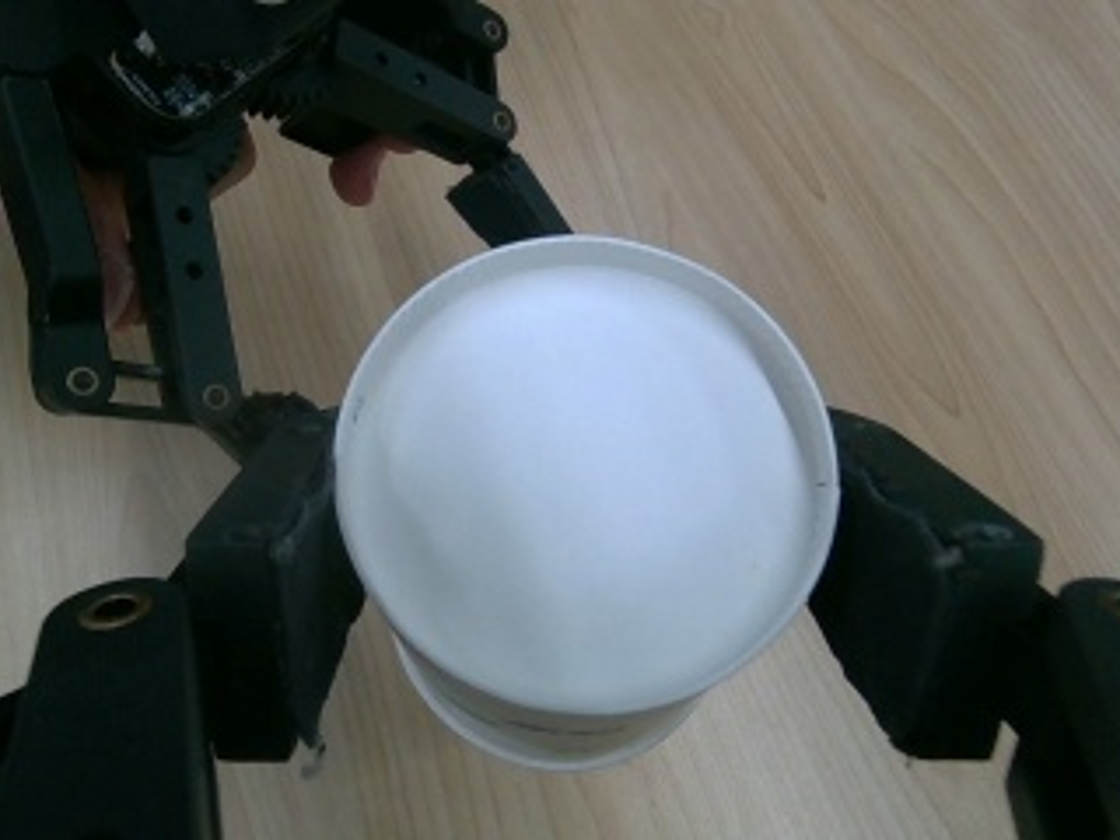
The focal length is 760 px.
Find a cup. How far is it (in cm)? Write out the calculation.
Location: (589, 474)
Endpoints: (477, 261), (696, 699)
Size in pixels = sqrt((696 - 477)^2 + (699 - 261)^2) = 490 px
True size: about 5.3 cm
Distance = focal length * true size / size in pixels = 760 * 5.3 / 490 = 8.2 cm
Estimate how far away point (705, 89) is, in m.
0.323
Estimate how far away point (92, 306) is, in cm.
13.5
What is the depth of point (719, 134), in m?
0.315
